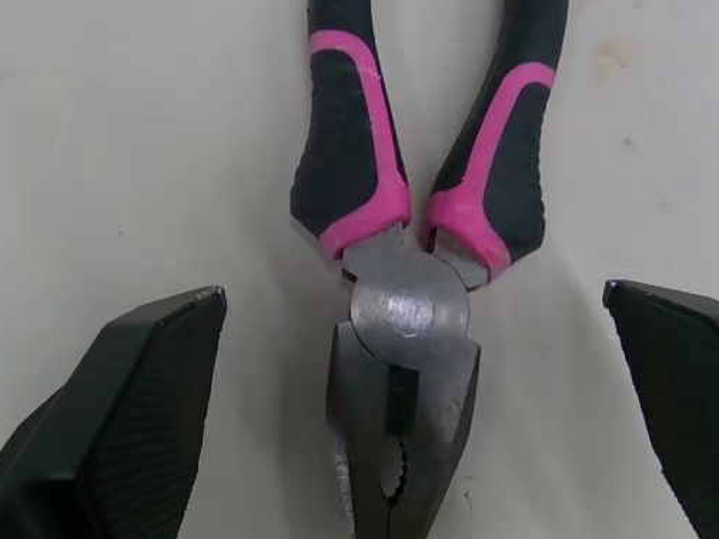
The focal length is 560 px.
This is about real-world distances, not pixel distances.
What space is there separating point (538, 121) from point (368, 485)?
2.87 inches

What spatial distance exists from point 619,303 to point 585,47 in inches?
2.56

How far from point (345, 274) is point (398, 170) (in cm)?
2.1

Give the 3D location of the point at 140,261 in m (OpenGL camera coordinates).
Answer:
(-0.045, 0.002, -0.115)

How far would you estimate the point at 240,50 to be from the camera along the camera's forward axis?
0.124m

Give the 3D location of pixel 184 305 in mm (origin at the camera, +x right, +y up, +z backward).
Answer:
(-26, -5, -86)

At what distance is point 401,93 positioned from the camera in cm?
12.2

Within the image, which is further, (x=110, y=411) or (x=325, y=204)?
(x=325, y=204)

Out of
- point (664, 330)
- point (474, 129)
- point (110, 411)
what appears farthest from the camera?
point (474, 129)

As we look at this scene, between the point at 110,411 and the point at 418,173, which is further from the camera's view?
the point at 418,173

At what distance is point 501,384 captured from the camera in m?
0.113

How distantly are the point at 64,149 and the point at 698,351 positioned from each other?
0.402 feet

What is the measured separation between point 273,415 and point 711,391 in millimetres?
72

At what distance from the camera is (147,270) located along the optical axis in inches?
4.50

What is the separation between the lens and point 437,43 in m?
0.125

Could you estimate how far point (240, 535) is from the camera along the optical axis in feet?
0.331

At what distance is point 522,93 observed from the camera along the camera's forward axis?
105mm

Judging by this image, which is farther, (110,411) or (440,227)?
(440,227)

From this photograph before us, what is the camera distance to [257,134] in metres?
0.120

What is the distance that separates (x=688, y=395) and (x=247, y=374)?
0.245 feet

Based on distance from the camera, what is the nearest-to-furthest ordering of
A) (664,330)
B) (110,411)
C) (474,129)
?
1. (110,411)
2. (664,330)
3. (474,129)

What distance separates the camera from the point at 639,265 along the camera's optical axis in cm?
11.9

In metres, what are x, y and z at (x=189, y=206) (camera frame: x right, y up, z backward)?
(-0.036, 0.013, -0.117)
